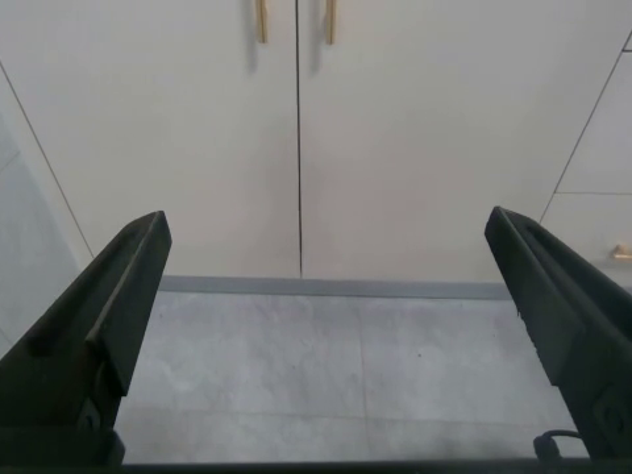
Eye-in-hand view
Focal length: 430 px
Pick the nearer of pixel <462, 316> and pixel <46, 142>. Pixel <46, 142>
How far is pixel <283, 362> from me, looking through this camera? 85.2 centimetres
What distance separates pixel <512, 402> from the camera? 79.9 centimetres
